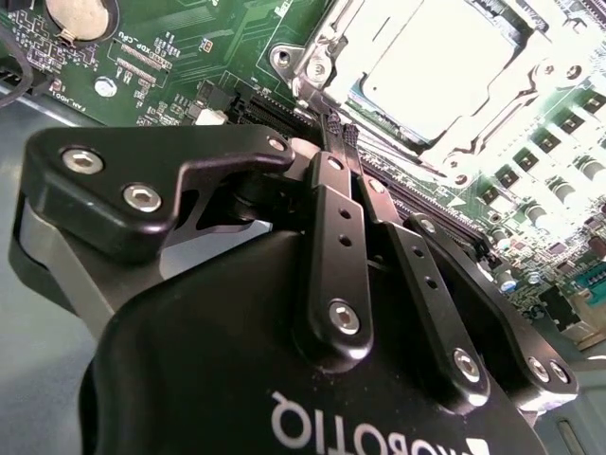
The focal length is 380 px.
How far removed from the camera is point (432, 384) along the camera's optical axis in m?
0.07

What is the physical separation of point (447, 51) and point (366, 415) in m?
0.12

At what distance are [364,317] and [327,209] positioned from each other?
0.113ft

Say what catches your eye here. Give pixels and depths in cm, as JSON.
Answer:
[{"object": "cpu cover", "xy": [327, 52], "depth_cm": 13.1}]

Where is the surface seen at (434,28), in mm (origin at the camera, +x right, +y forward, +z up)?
(45, 125, 66)

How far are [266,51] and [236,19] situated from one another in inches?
0.57

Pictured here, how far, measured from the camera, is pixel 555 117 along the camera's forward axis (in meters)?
0.15

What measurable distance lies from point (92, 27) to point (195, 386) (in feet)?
0.42

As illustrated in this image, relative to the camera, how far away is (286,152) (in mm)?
120

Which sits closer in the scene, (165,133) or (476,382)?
(476,382)

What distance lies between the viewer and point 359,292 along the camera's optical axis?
0.08m

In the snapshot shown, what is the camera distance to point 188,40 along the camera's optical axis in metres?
0.13

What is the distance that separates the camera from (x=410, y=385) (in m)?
0.07

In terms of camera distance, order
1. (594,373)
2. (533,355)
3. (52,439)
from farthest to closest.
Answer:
(52,439)
(594,373)
(533,355)

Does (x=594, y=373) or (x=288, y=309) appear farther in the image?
(x=594, y=373)

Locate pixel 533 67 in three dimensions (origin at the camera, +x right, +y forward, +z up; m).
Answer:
(0.084, 0.133, 0.057)

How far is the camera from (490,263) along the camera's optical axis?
0.18m

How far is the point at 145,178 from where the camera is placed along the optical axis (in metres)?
0.08
